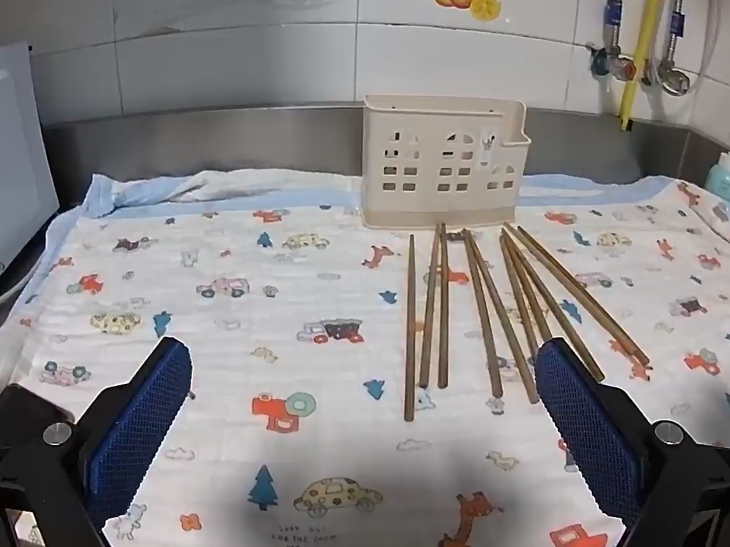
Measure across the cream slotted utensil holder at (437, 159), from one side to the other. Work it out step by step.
Actual size ≈ 14.9 cm
Edges: (444, 222), (448, 97)
Size in pixels = √((448 − 444)² + (222 − 97)²) = 125 px
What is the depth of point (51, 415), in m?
0.226
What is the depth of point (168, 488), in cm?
20.8
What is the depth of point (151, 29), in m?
0.478
